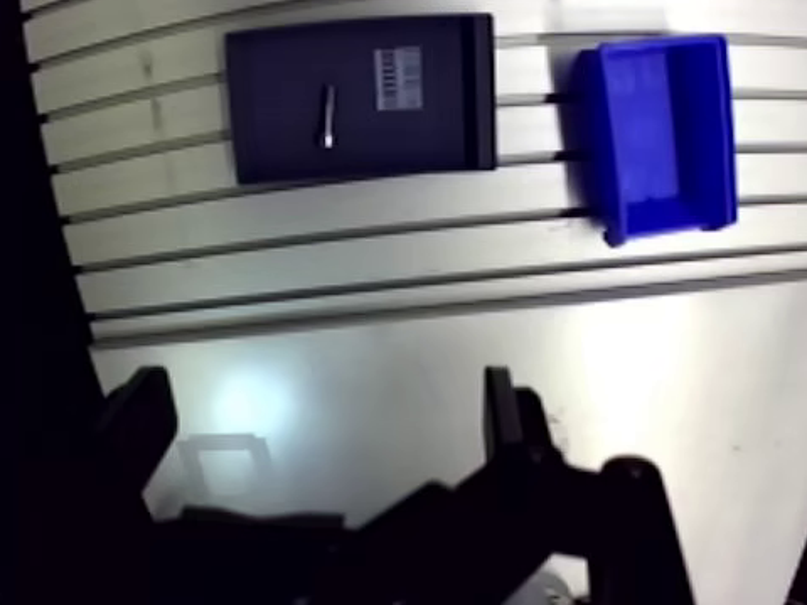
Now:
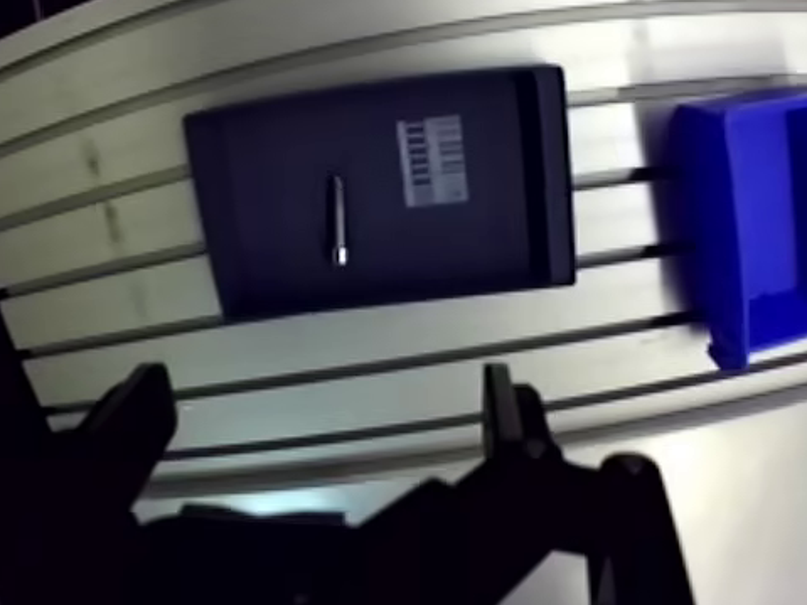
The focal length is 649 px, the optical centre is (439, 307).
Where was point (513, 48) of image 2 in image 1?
[460, 1]
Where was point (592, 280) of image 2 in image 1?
[512, 175]
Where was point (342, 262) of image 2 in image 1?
[328, 145]
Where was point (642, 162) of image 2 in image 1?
[551, 89]
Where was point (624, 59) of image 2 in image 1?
[541, 15]
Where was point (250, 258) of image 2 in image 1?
[260, 143]
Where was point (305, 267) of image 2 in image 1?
[301, 147]
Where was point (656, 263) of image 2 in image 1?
[562, 166]
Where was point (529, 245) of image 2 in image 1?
[464, 142]
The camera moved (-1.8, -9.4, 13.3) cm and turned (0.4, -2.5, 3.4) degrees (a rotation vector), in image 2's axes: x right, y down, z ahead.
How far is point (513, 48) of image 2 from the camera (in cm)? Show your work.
Match in image 1: (460, 1)
Lens distortion: too large to triangulate
Estimated depth ~ 34.2 cm
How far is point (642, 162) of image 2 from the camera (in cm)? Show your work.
Match in image 1: (551, 89)
Lens distortion: too large to triangulate
Estimated depth ~ 36.7 cm
